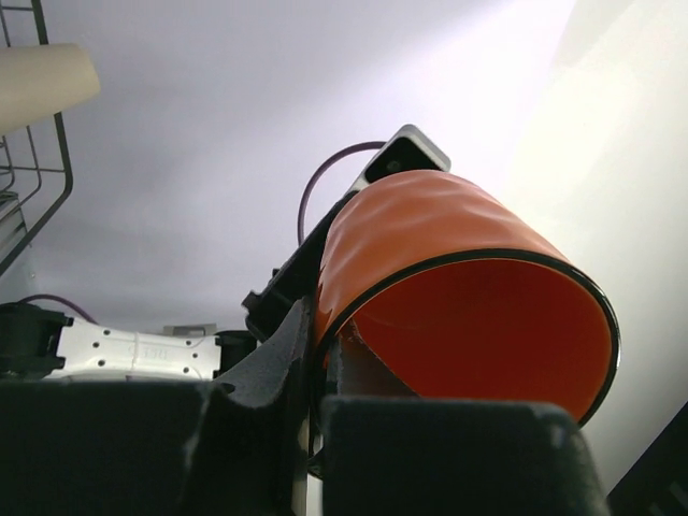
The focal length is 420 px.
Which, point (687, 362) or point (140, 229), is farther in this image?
point (687, 362)

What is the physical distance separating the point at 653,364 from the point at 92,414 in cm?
150.3

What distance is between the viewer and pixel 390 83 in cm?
67.7

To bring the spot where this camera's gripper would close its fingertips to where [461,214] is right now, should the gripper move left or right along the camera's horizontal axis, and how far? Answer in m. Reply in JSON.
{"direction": "right", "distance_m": 0.040}

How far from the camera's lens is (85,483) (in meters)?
0.029

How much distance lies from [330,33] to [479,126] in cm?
30.8

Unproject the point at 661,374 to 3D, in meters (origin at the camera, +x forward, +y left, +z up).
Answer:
(1.223, -0.938, -0.335)

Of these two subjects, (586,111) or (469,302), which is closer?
(469,302)

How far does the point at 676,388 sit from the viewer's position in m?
1.269

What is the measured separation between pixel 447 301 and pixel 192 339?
0.464 m

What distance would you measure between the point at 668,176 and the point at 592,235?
7.49 inches

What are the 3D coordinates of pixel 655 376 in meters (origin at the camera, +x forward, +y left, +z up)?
(1.223, -0.920, -0.341)

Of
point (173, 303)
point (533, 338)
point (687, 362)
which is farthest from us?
point (687, 362)

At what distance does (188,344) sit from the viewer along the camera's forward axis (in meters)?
0.557

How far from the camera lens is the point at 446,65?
26.68 inches

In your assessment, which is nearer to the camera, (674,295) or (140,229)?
(140,229)

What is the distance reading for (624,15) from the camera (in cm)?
68.5

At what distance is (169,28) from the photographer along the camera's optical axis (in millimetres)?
575

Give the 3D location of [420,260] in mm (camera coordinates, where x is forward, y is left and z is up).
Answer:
(102, -19, 0)

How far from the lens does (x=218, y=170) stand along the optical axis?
696mm

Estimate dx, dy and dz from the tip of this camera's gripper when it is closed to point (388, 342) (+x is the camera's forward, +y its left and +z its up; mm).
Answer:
(31, -26, -17)

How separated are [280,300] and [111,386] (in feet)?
0.669

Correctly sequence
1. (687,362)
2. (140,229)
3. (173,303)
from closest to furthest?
(140,229)
(173,303)
(687,362)

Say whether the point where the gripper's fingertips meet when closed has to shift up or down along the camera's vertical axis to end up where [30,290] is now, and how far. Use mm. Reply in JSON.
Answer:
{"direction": "down", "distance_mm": 34}

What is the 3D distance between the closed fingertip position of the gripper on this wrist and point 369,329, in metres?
0.039

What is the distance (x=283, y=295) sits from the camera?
0.237 meters

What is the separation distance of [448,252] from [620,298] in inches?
46.45
